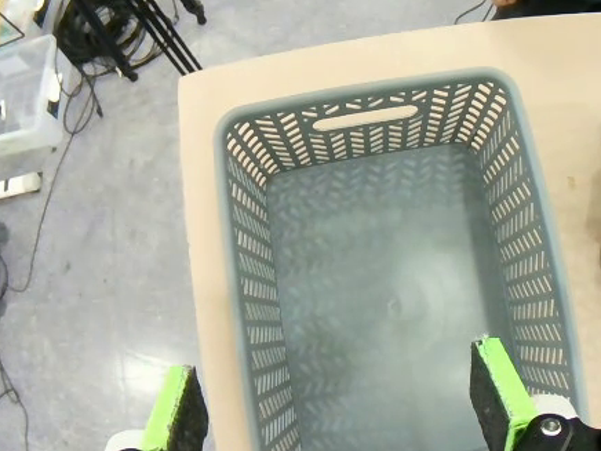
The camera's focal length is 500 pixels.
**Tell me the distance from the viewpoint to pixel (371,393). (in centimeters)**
41.6cm.

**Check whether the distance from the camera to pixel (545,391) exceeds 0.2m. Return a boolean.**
True

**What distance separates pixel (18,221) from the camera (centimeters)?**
151.4cm.

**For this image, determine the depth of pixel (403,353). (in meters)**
0.419m.

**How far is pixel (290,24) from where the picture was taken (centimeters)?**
149.1cm.

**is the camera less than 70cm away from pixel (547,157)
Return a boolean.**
True

